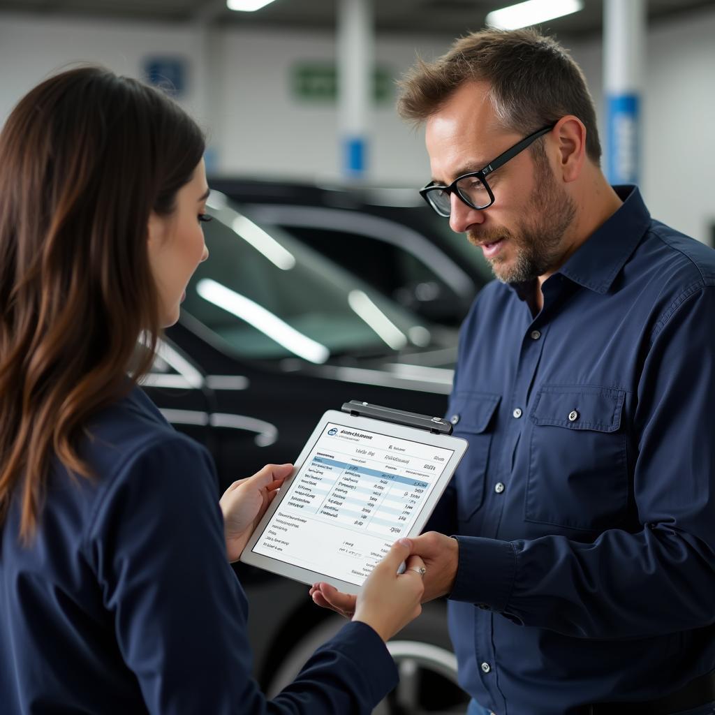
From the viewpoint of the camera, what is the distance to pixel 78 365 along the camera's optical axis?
1.05 metres

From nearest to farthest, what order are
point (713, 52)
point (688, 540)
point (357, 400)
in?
1. point (688, 540)
2. point (357, 400)
3. point (713, 52)

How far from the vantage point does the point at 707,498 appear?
1.39m

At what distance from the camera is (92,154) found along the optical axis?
3.49 ft

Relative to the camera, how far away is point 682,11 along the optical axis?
13914 millimetres

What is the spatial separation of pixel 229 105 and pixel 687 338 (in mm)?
14036

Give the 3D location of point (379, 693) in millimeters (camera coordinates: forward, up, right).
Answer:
(1197, -417, 27)

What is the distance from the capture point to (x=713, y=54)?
13508 millimetres

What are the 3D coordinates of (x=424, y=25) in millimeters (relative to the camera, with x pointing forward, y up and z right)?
(15219, 5237, 1063)

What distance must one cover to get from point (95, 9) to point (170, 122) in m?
13.9

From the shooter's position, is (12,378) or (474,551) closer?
(12,378)

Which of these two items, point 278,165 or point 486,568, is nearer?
point 486,568

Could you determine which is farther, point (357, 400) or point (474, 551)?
point (357, 400)

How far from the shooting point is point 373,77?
50.4 feet

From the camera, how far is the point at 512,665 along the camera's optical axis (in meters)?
1.61

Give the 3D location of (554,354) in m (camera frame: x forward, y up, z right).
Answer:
(1.65, 0.01, 0.34)

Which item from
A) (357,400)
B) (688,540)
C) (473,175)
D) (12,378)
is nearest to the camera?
(12,378)

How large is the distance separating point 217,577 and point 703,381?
30.5 inches

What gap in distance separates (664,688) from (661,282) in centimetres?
64

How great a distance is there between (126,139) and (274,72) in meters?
14.5

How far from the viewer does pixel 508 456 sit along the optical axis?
1.66m

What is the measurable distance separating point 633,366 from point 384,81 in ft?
47.7

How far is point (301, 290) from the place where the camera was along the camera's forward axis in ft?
10.6
